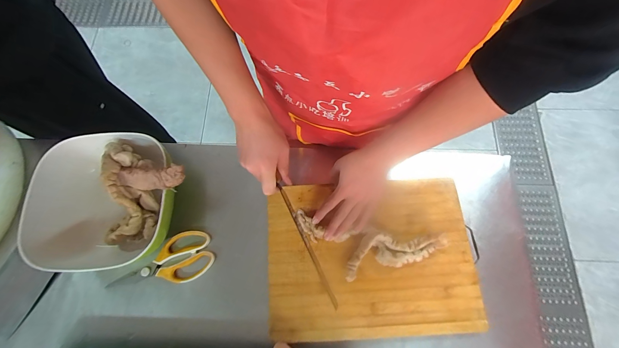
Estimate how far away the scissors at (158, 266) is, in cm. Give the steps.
Opposite edges: (109, 287), (196, 230)
True size across the line of sight ≈ 20.5 cm
Apparent size = √((196 − 109)² + (287 − 230)²) = 104 px
Focal length ≈ 260 px
Depth = focal length × true size ÷ apparent size = 260 × 20.5 ÷ 104 = 51.2 cm
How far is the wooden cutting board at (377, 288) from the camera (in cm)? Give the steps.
Opposite edges: (267, 260), (474, 260)
True size across the line of sight ≈ 38.3 cm
Apparent size = 474 − 267 = 207 px
Depth = focal length × true size ÷ apparent size = 260 × 38.3 ÷ 207 = 48.1 cm
